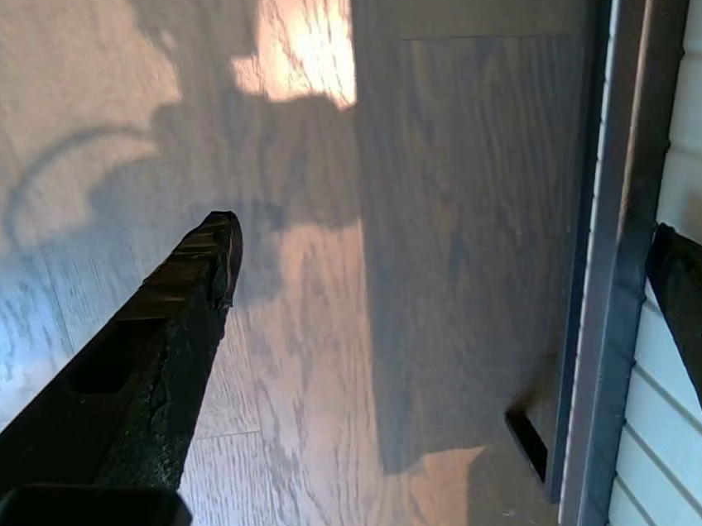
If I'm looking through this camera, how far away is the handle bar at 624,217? The handle bar at 624,217 sits about 14.0 cm away.
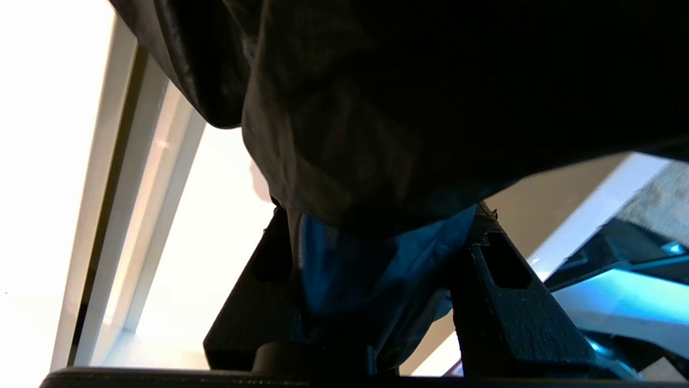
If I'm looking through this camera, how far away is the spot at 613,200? The spot at 613,200 sits about 15.5 cm away.
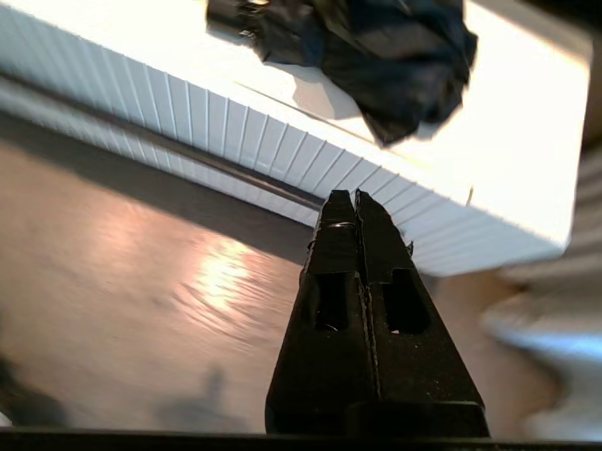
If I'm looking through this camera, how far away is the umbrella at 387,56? The umbrella at 387,56 sits about 37.8 cm away.
